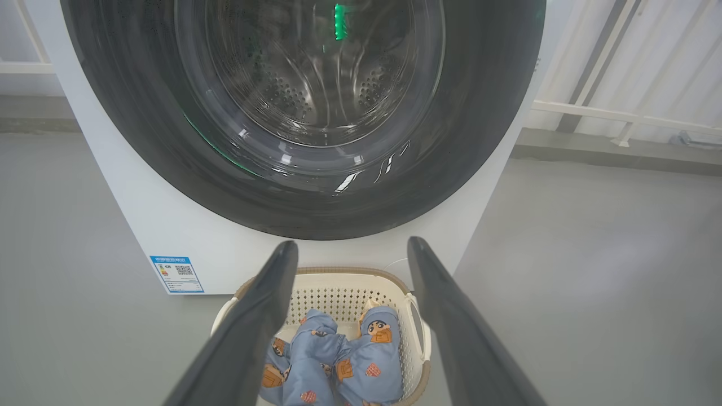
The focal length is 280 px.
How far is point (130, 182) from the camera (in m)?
0.383
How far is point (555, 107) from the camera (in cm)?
127.4
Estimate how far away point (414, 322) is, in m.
0.425
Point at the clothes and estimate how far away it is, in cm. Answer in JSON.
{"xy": [361, 361], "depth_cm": 41.7}
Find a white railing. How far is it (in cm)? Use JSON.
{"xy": [620, 118], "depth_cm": 119.7}
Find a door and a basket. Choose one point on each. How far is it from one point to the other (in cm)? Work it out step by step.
Door: at (316, 214), depth ~ 40.3 cm
Basket: at (338, 273), depth ~ 49.3 cm
Offset in the image plane ~ 11.2 cm
Depth offset = 49.3 - 40.3 = 9.0 cm
Straight-line distance = sqrt(offset in the image plane**2 + depth offset**2) = sqrt(11.2**2 + 9.0**2) = 14.4 cm
